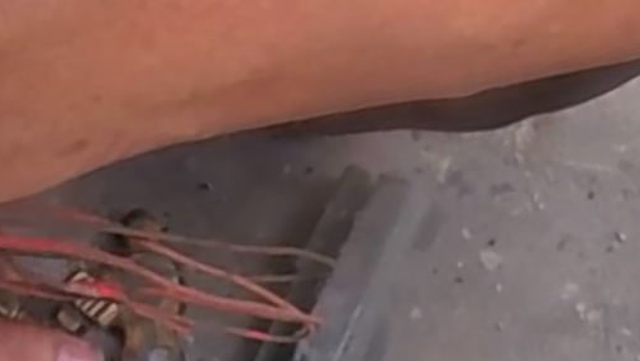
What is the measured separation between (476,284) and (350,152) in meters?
0.12

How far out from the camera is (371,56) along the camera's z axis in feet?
0.42

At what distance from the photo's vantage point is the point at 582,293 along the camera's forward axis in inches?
22.20

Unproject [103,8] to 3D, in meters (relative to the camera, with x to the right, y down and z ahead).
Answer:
(-0.025, -0.020, 0.108)

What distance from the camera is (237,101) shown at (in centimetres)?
12.8

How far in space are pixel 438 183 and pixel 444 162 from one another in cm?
1.5

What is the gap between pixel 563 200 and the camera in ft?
1.90

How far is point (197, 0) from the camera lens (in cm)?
11.2

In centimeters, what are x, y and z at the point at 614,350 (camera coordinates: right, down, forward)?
(19.0, 10.9, 55.1)

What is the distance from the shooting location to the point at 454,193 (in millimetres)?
589

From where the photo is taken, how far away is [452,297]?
0.57m

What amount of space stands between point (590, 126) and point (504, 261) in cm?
10.8

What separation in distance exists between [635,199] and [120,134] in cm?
50.6

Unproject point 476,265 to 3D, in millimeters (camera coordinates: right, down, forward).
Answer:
(104, 56, 575)

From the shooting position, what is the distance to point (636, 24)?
0.472 ft

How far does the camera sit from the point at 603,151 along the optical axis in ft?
1.89
